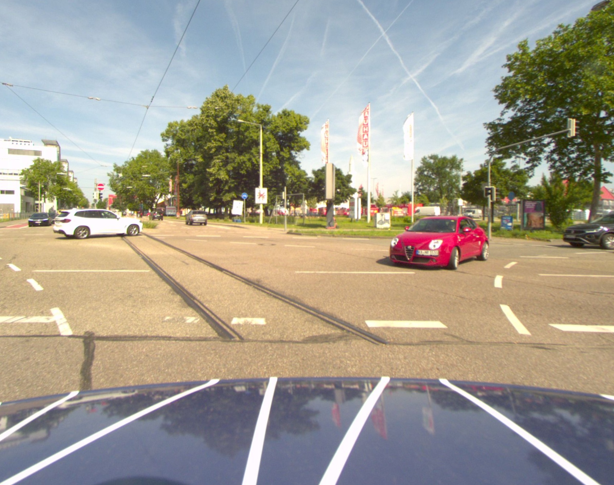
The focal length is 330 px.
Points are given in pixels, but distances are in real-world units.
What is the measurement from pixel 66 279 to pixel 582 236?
1950cm

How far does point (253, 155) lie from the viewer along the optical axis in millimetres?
49426

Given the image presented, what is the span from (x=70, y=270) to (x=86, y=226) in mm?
9751

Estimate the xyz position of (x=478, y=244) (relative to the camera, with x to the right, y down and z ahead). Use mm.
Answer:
(4962, 11, 10478)

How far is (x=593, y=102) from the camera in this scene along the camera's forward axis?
1820 centimetres

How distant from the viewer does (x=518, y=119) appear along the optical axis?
22.2 m

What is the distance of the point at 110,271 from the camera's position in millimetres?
8702

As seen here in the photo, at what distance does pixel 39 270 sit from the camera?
873cm

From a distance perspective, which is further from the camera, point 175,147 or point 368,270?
point 175,147

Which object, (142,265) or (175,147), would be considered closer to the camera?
(142,265)

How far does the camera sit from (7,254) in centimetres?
1161

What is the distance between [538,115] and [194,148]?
2481 inches

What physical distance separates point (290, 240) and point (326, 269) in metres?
10.0

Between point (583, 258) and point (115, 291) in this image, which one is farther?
point (583, 258)

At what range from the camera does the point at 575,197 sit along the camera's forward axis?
91.6 feet

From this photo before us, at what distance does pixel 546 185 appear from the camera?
29021 mm

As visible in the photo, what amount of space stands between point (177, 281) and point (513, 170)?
3707 centimetres

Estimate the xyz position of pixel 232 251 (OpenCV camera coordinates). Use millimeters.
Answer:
(-3132, 348, 13195)

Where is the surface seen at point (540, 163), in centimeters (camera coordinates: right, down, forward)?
(1605, -560, 2460)

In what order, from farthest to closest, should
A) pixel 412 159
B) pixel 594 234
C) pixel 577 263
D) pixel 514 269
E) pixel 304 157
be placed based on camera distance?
pixel 304 157 → pixel 412 159 → pixel 594 234 → pixel 577 263 → pixel 514 269

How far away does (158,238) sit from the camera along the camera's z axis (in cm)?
1886

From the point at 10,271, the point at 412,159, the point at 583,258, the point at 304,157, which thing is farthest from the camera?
the point at 304,157

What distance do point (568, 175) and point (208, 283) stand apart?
1104 inches
